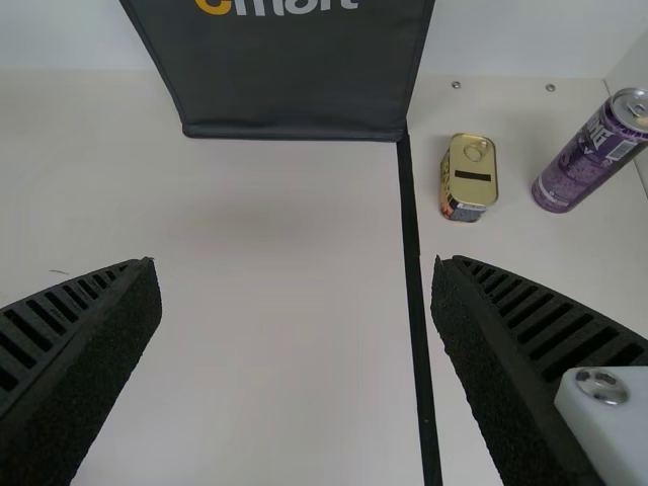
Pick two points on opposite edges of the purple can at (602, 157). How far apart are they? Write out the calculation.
Real size ≈ 5.6 cm
Opposite edges: (577, 132), (616, 171)
Apparent size = sqrt((616 - 577)^2 + (171 - 132)^2) = 55 px
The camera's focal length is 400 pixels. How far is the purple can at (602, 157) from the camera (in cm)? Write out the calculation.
Depth = focal length * real size / apparent size = 400 * 5.6 / 55 = 40.7 cm
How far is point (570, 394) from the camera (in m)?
0.061
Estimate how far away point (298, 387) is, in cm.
40.6
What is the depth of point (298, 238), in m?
0.476
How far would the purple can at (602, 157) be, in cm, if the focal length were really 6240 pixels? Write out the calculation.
Depth = focal length * real size / apparent size = 6240 * 5.6 / 55 = 635.3 cm
